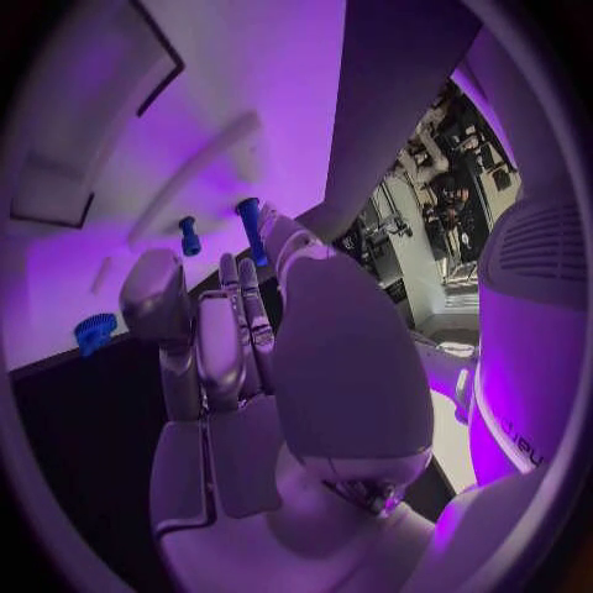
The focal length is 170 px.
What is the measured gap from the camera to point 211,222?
0.121 m

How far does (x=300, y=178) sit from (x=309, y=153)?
0.093ft

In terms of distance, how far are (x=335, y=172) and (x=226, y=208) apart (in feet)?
0.394

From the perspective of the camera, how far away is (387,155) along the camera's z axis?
0.164m

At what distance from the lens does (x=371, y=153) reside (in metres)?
0.150

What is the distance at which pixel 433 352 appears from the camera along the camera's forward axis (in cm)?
34.0

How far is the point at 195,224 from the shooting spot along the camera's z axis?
0.109 meters

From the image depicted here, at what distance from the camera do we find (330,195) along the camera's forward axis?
21.4 centimetres

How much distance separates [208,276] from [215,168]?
0.193m

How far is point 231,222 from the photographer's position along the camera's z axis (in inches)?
5.54

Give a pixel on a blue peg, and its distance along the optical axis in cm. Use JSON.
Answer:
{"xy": [251, 230], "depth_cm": 11.9}

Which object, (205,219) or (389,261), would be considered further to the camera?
(389,261)

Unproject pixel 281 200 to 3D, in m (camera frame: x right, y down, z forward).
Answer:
(-0.011, -0.077, 0.158)

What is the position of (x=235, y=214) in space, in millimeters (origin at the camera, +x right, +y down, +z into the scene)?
(-48, -56, 131)

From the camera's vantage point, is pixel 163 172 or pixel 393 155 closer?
pixel 163 172

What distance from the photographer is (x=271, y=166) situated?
10.5 cm

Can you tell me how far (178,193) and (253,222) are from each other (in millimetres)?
57

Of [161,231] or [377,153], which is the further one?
[377,153]
